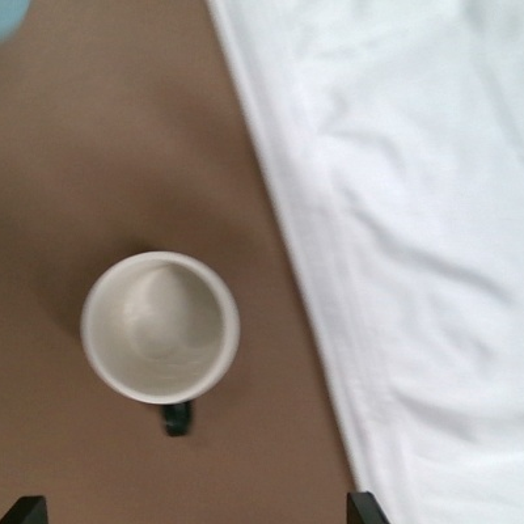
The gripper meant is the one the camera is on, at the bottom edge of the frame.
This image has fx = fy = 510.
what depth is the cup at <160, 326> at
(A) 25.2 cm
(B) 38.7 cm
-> B
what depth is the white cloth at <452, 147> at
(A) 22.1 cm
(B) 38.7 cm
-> B
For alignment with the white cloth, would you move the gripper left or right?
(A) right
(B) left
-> A
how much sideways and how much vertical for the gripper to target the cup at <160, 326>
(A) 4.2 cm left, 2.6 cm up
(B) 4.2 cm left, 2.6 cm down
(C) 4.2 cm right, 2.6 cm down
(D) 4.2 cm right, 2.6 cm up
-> A
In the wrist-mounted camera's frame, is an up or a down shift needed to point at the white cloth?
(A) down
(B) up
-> B
